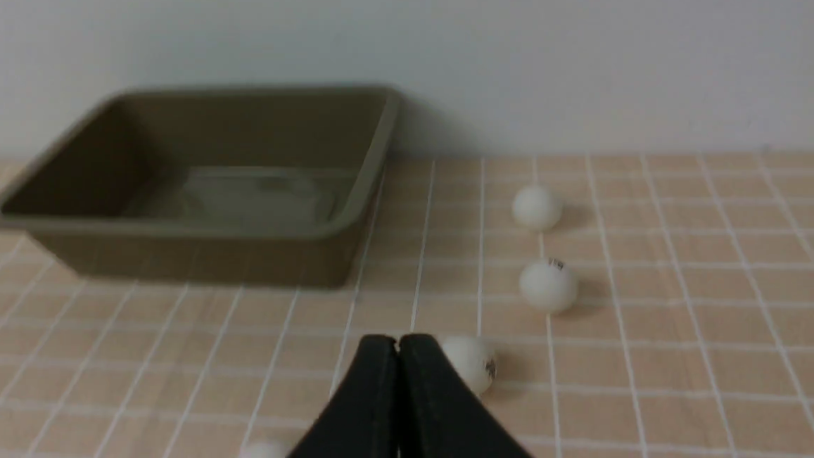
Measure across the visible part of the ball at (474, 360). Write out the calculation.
Real size ≈ 3.5 cm
Opposite edges: (458, 336), (491, 385)
Size in pixels = √((491 - 458)² + (385 - 336)²) = 59 px
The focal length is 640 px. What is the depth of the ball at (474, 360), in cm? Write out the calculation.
Depth = focal length · real size / size in pixels = 640 · 3.5 / 59 = 38.0 cm
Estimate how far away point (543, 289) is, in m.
0.434
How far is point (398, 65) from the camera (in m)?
0.583
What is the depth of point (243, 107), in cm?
61.4
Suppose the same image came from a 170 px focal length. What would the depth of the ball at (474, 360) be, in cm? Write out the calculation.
Depth = focal length · real size / size in pixels = 170 · 3.5 / 59 = 10.1 cm
